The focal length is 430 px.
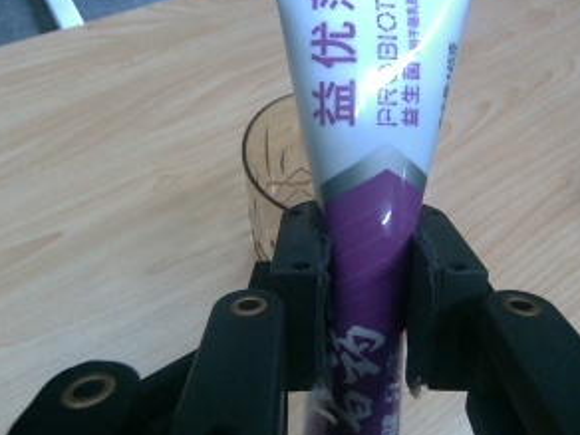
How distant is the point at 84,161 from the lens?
0.32 metres

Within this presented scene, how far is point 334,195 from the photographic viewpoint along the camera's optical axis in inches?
3.45

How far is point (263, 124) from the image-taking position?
215 millimetres

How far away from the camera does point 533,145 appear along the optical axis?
13.38 inches

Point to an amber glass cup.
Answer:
[271, 179]

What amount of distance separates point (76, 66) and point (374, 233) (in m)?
0.36

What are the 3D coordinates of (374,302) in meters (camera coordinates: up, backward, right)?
(-0.018, -0.088, 0.018)

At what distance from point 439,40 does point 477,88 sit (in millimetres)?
331

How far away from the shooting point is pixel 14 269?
0.27m

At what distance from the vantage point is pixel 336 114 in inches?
3.29

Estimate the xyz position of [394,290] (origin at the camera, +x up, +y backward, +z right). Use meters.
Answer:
(-0.015, -0.088, 0.022)

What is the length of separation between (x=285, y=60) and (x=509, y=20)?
24.2cm

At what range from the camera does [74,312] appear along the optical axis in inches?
10.19

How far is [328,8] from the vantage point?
0.263ft

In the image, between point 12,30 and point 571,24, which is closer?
point 571,24

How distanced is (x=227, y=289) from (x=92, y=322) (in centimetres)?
7.9

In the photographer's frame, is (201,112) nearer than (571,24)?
Yes

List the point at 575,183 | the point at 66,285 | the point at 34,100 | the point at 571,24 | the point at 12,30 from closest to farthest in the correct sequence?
the point at 66,285
the point at 575,183
the point at 34,100
the point at 571,24
the point at 12,30
